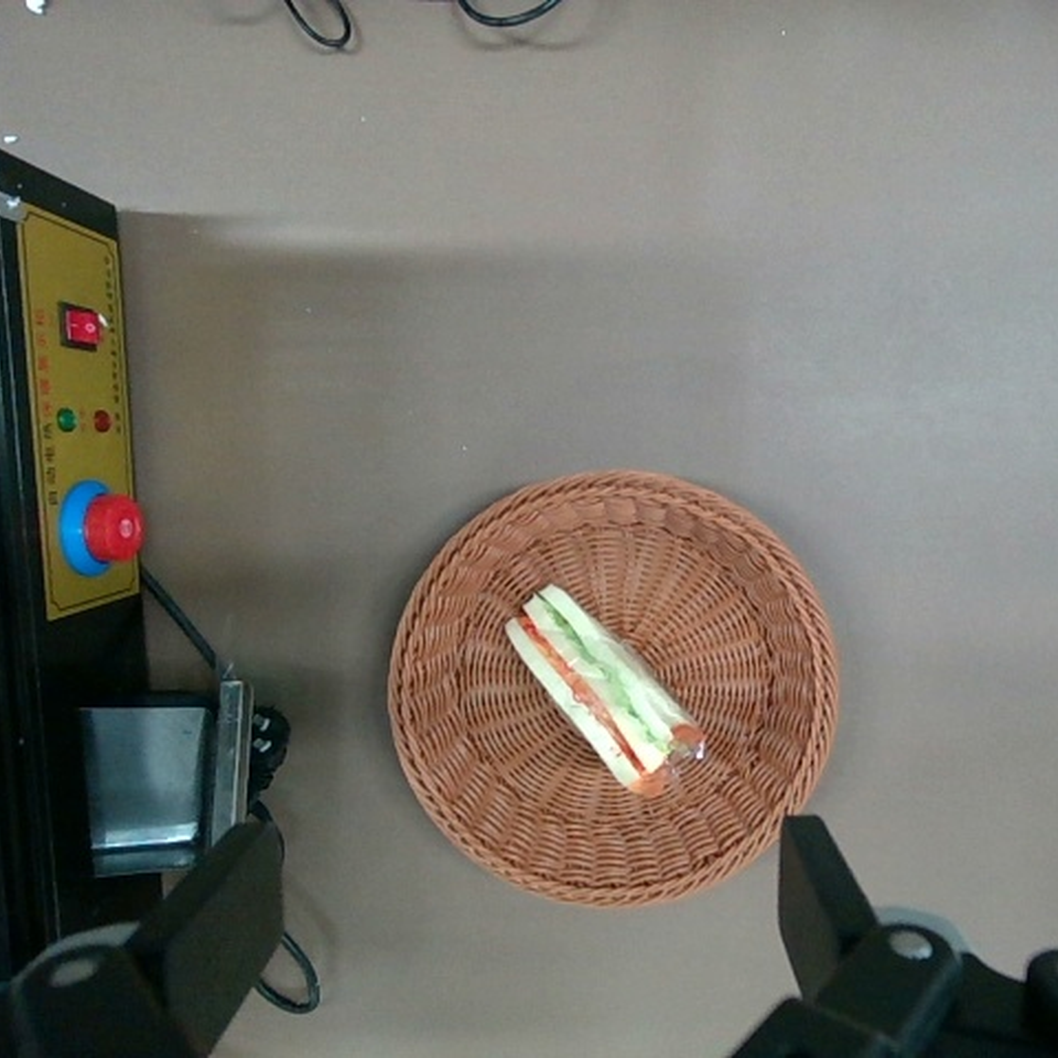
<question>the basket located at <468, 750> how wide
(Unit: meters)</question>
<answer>Around 0.294 m</answer>
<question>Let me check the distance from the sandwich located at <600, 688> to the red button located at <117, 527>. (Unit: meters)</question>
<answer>Around 0.309 m</answer>
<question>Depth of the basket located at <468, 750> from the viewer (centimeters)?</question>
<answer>Around 59.2 cm</answer>
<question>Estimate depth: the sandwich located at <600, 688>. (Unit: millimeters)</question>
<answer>Around 515 mm</answer>
